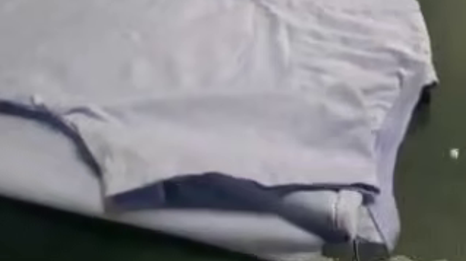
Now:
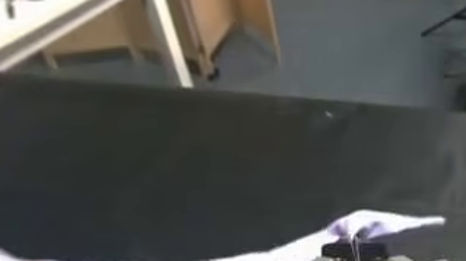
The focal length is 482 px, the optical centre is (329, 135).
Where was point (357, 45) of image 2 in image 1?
out of view
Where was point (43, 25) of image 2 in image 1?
out of view
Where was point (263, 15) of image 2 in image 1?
out of view
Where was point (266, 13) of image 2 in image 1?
out of view
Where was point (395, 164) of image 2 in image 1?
out of view
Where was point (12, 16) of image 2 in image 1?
out of view
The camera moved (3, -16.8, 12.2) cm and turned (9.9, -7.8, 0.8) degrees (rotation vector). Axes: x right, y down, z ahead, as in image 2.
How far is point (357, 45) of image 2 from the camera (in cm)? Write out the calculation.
Match in image 1: out of view, so can't triangulate
Estimated depth ≈ 246.0 cm
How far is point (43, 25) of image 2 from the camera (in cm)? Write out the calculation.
Match in image 1: out of view, so can't triangulate
Estimated depth ≈ 91.2 cm
